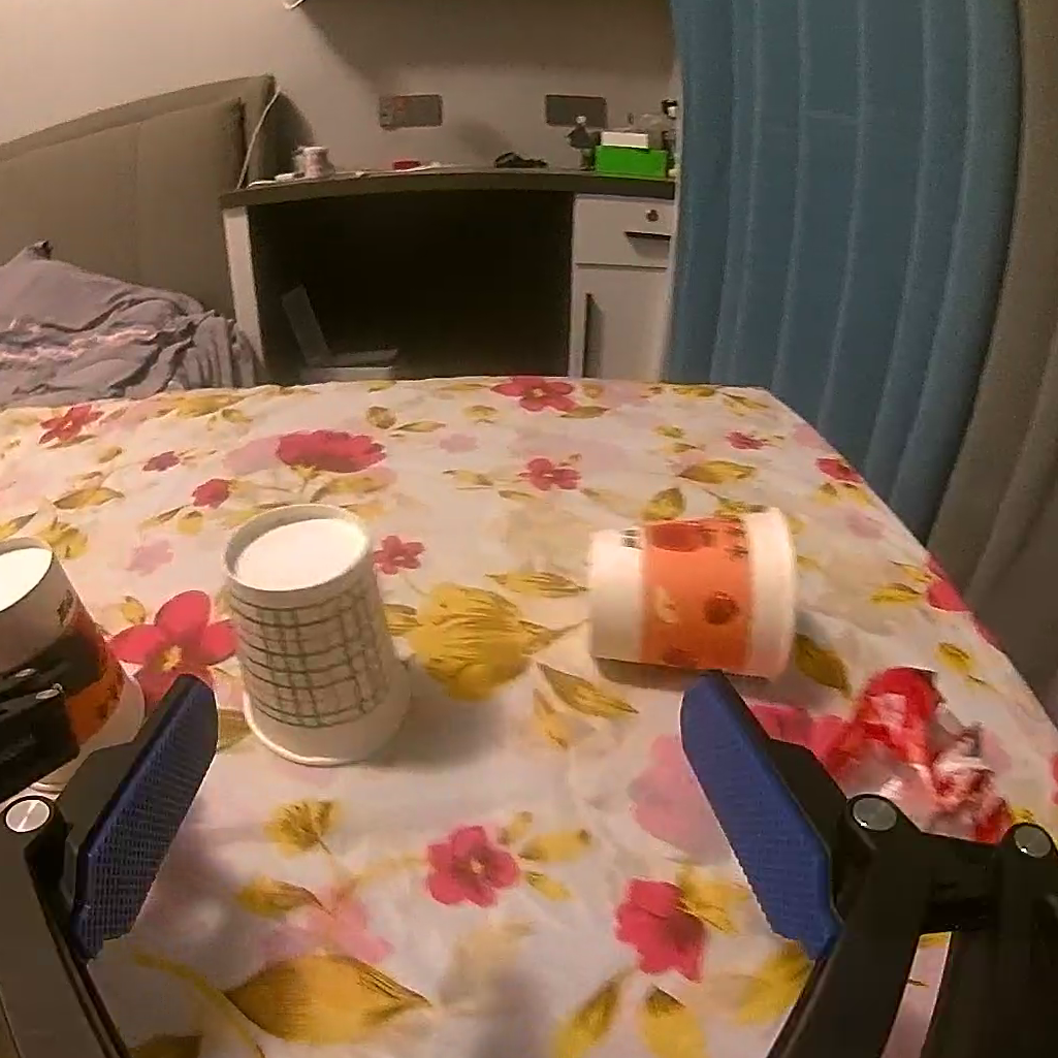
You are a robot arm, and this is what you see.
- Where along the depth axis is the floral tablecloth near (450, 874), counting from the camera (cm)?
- 18.3 centimeters
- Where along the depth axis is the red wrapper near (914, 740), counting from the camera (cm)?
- 16.4 centimeters
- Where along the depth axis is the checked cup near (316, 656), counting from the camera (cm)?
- 20.4 centimeters
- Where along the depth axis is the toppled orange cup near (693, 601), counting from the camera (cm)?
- 22.3 centimeters
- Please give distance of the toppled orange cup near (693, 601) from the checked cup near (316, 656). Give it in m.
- 0.137 meters
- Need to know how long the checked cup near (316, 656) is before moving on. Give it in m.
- 0.097 meters
